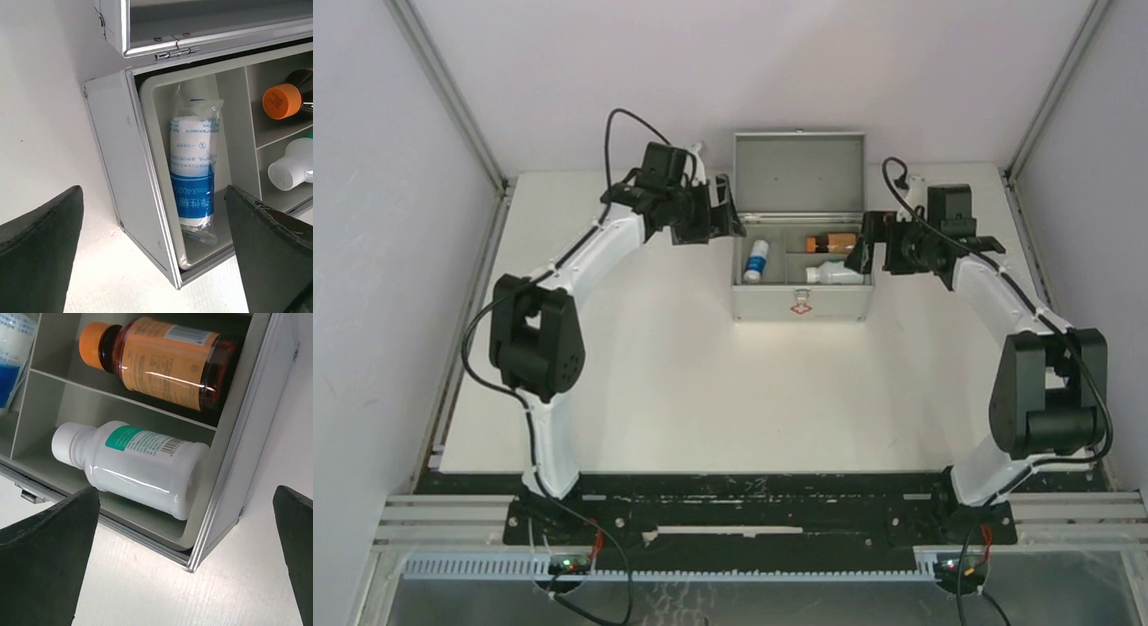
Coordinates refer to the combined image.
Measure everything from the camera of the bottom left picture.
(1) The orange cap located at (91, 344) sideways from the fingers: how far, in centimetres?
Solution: About 5.7 cm to the left, I think.
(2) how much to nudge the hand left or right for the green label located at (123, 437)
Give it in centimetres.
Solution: Looks like 3.7 cm to the left.
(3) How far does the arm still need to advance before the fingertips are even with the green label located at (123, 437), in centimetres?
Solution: 4.1 cm from the fingertips.
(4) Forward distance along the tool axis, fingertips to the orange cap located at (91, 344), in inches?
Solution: 3.5 in along the approach axis.
